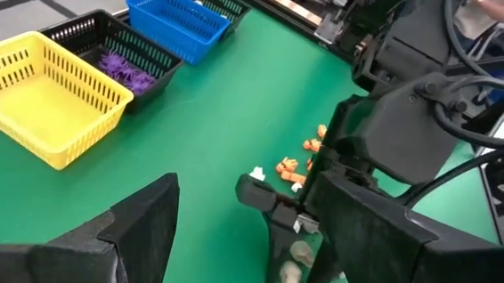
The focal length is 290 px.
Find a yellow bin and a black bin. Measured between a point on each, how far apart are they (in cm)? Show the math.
Yellow bin: pixel (28, 85), depth ≈ 33.9 cm
Black bin: pixel (93, 35), depth ≈ 40.7 cm
Gap in the image plane ≈ 9.6 cm
Depth gap = 40.7 - 33.9 = 6.8 cm
Straight-line distance = √(gap in the image plane² + depth gap²) = √(9.6² + 6.8²) = 11.8 cm
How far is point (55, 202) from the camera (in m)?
0.278
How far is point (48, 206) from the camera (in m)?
0.274
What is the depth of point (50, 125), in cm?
32.0
